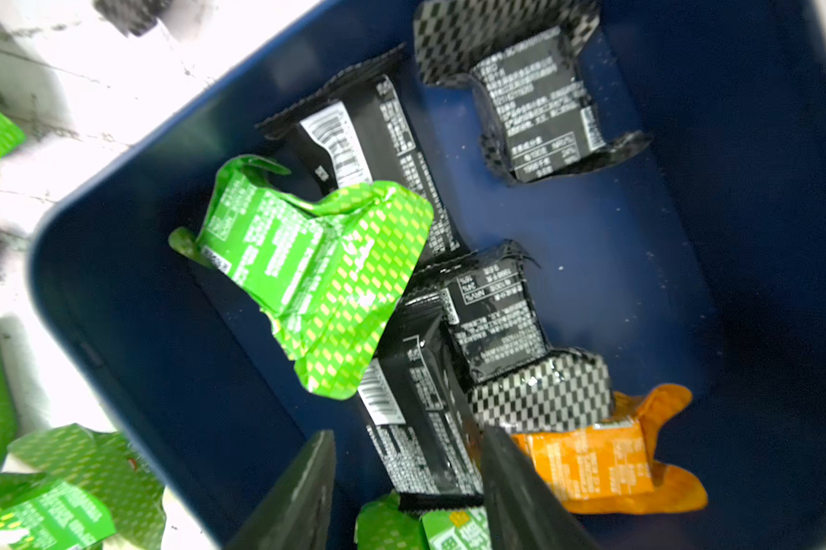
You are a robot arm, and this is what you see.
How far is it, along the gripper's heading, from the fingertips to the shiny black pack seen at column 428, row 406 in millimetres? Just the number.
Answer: 17
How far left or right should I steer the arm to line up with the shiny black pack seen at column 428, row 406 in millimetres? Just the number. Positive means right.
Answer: +7
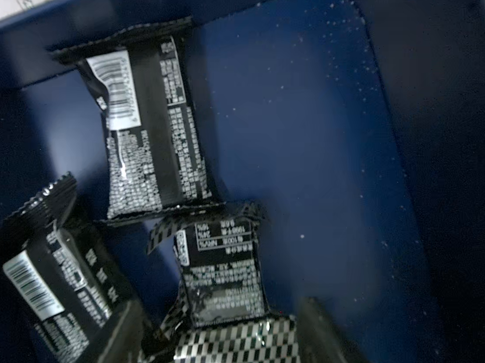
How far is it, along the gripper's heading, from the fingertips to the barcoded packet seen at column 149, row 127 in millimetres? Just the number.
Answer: 41
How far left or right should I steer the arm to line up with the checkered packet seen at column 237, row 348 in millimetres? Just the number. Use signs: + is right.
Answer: +8
